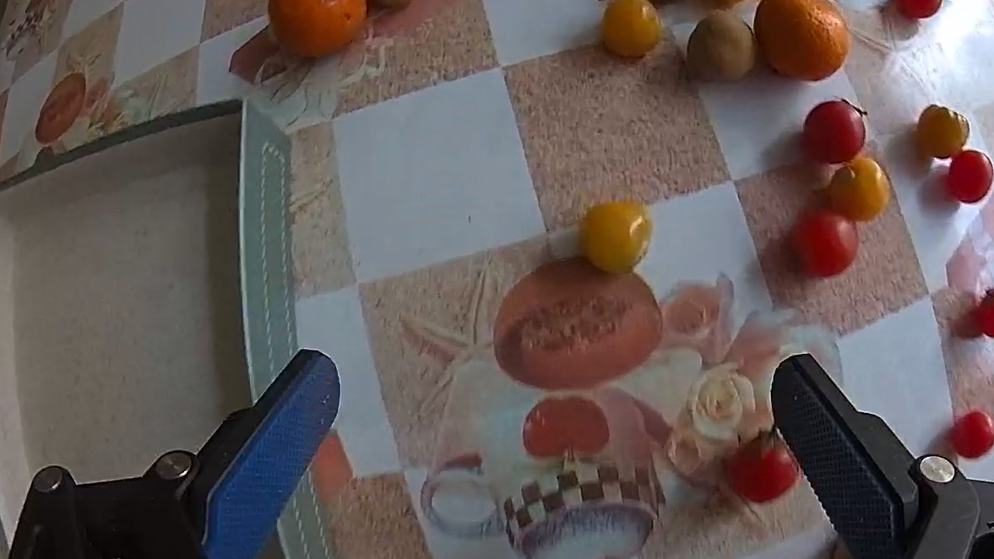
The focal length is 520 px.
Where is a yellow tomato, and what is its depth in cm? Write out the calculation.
Location: (615, 228)
Edge pixels: (616, 201), (616, 273)
Span in the image = 273 − 201 = 72 px
True span ≈ 2.1 cm
Depth = focal length × true span / span in the image = 520 × 2.1 / 72 = 15.2 cm
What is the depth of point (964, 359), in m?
0.150
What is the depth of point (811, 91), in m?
0.178
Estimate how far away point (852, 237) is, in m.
0.148
